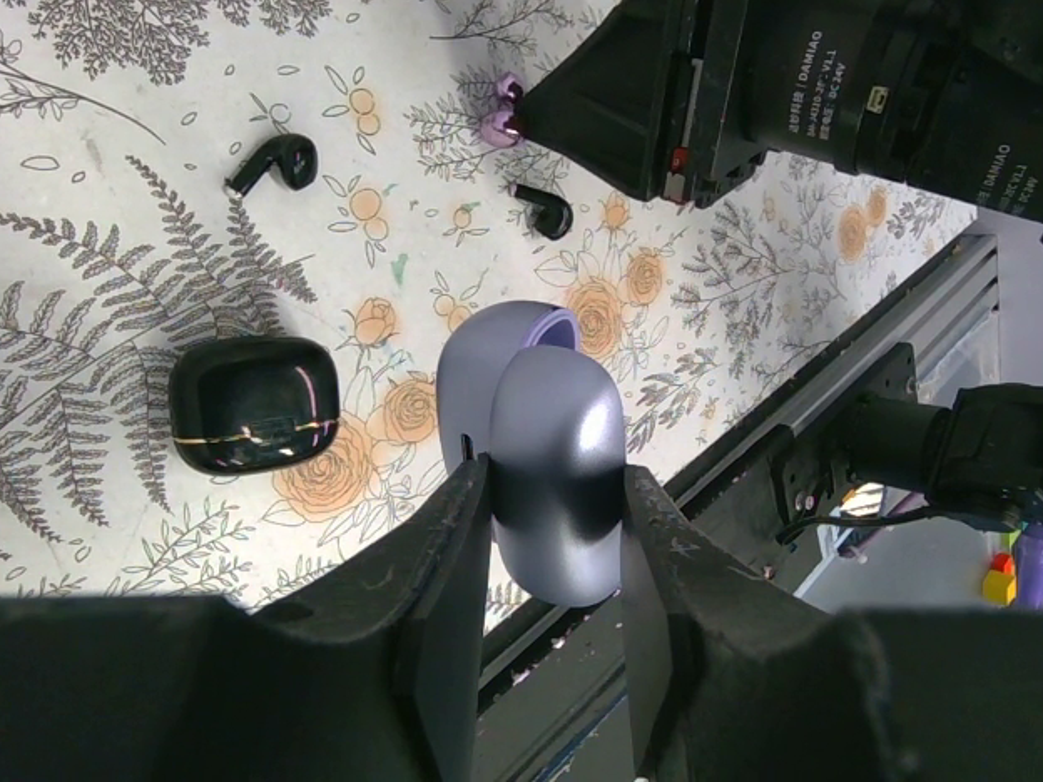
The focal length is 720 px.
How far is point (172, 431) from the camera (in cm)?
22.1
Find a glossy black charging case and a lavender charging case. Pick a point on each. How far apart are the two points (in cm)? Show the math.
Glossy black charging case: pixel (251, 390), depth ≈ 22.7 cm
Lavender charging case: pixel (527, 396), depth ≈ 13.6 cm
Difference across the image ≈ 9.2 cm
Depth difference = 22.7 - 13.6 = 9.1 cm
Distance = √(difference across the image² + depth difference²) = √(9.2² + 9.1²) = 12.9 cm
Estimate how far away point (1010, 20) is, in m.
0.16
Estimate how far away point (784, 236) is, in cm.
45.7
